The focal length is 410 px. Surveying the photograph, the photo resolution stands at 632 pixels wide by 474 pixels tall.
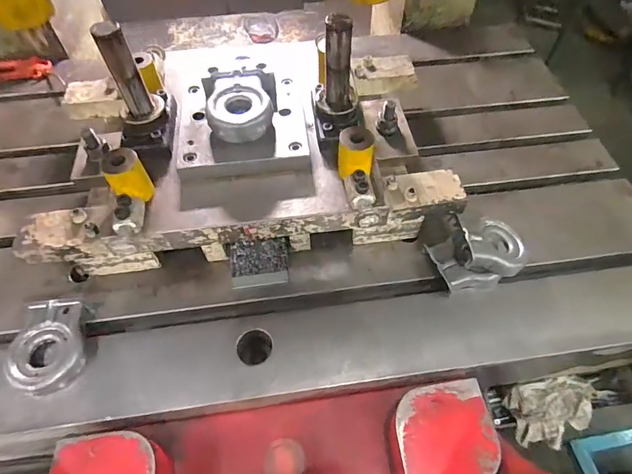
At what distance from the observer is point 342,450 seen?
58.2cm

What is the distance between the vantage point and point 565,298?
0.64 meters

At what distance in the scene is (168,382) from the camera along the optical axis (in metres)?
0.59

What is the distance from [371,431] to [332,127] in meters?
0.45

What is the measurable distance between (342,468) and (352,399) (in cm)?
8.9

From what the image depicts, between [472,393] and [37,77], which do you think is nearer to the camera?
[472,393]

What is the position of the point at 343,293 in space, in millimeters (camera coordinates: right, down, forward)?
(44, 86, 642)

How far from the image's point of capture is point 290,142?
2.148 feet

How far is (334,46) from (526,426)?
0.74m

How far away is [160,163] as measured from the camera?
65.5cm

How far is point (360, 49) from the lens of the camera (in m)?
1.07

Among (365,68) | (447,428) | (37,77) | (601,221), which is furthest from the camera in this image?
(37,77)

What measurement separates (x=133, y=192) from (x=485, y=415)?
1.826 ft

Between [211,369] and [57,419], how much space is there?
20.3 centimetres

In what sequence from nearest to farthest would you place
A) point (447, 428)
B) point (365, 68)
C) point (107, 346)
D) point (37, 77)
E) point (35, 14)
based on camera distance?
point (35, 14) → point (447, 428) → point (107, 346) → point (365, 68) → point (37, 77)

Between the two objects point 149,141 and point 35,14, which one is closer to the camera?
point 35,14

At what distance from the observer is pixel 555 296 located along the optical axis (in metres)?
0.64

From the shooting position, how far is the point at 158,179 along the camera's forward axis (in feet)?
2.12

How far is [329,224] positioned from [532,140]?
476 millimetres

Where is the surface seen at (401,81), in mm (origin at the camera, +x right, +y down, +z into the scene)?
(167, -305, 797)

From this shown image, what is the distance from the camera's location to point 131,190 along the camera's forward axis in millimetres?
590

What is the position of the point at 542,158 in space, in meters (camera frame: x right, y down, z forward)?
(0.467, -0.163, 0.833)
